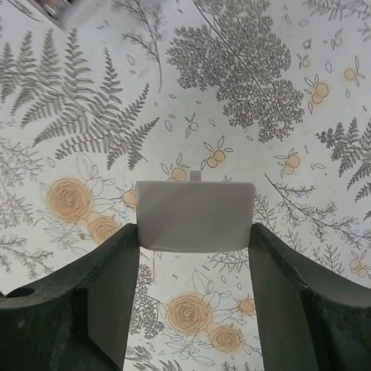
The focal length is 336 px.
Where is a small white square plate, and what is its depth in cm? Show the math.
Position in the image: (194, 215)
Opposite edges: (136, 211), (252, 211)
Size in pixels = 252 - 136 = 116 px
Real size ≈ 4.8 cm
Distance = focal length · real size / size in pixels = 336 · 4.8 / 116 = 13.9 cm
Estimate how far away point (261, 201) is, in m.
0.281
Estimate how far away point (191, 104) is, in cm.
27.0
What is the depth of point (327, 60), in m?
0.259
